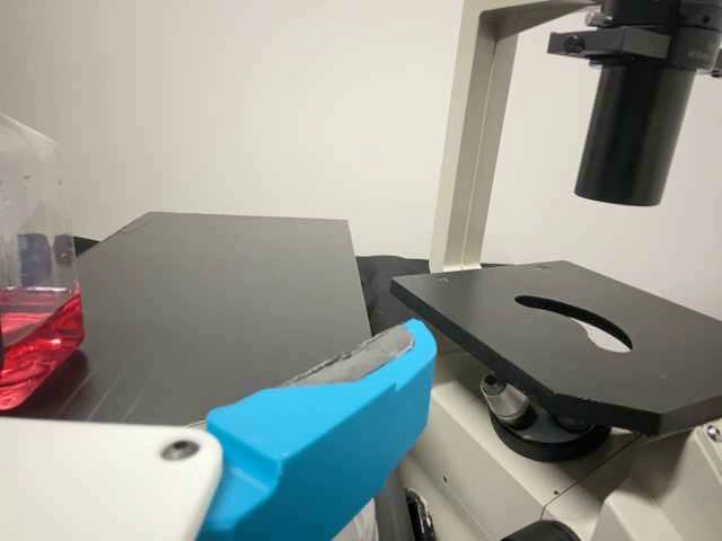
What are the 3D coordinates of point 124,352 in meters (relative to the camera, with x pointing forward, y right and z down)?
(0.286, -0.137, 0.048)

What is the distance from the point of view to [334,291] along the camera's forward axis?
1.300ft

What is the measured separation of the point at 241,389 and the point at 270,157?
33.53 inches

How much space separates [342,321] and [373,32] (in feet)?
2.660

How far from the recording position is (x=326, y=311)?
0.357 m

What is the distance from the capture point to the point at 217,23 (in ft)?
3.134

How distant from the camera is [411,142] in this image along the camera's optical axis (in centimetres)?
105.0

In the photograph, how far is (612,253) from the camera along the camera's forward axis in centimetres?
109.6

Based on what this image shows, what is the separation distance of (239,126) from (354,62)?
0.268 meters

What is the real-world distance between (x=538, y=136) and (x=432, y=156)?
0.217 metres

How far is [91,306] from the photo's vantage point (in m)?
0.343

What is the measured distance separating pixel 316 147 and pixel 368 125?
11.8cm

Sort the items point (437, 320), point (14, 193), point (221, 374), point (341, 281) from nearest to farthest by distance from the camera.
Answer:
point (14, 193)
point (221, 374)
point (437, 320)
point (341, 281)

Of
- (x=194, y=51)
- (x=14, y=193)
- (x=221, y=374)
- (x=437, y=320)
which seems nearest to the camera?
(x=14, y=193)

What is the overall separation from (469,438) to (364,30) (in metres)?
0.867

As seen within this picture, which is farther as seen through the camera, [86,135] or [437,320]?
[86,135]

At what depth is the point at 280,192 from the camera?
1069 millimetres

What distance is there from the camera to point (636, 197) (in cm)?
27.2

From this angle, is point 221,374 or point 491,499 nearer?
point 221,374

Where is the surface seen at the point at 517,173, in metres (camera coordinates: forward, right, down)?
(1.037, 0.326, -0.203)

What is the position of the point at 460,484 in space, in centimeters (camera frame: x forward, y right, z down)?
(35.2, 7.0, 15.3)

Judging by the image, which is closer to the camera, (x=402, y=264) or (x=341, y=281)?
(x=341, y=281)

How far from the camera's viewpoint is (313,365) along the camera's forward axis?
284 mm
